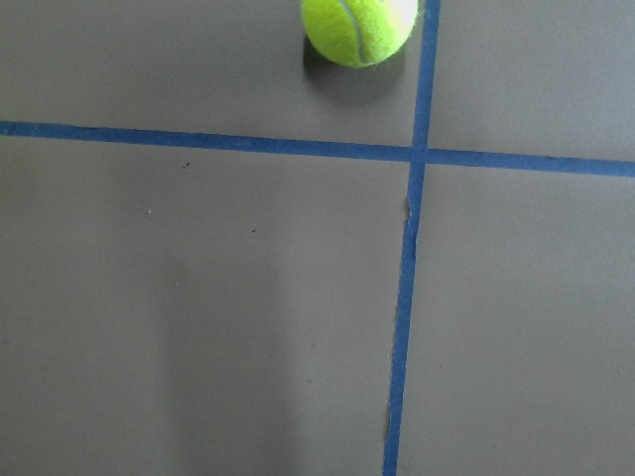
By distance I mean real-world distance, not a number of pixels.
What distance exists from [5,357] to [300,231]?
0.239 meters

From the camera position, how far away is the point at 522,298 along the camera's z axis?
321 millimetres

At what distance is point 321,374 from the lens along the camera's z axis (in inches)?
13.06

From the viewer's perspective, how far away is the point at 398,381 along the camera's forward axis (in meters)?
0.330

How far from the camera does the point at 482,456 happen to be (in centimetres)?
33.3

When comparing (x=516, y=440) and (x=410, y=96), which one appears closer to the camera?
(x=410, y=96)

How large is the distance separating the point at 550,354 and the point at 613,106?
175 mm

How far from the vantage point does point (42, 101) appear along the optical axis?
31.9 centimetres

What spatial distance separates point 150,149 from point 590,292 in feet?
1.058

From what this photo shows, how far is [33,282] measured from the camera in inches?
13.08

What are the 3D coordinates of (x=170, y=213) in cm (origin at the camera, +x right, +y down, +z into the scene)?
(-10.5, -1.6, 32.4)

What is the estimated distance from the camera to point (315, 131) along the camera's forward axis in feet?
1.032

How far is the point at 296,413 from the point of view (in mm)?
335

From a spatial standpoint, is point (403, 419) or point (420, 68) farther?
point (403, 419)

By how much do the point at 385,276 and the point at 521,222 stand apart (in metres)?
0.100

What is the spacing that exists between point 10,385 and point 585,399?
42.1 cm

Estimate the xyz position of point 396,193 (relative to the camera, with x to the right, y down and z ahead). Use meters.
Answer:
(0.054, -0.029, 0.317)

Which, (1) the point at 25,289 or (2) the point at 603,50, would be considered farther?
(1) the point at 25,289

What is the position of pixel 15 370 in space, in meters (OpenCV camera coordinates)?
(-0.225, 0.100, 0.339)

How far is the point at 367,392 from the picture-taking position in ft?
1.088

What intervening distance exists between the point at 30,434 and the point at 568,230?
0.419 metres
